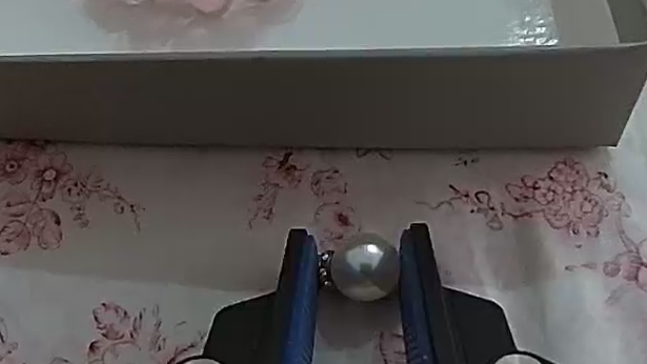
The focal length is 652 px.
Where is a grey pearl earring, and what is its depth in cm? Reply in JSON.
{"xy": [365, 269], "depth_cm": 11.9}
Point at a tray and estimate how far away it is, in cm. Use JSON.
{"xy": [171, 99], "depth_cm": 13.2}
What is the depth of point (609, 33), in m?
0.145
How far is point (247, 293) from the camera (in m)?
0.127
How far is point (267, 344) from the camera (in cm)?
8.3
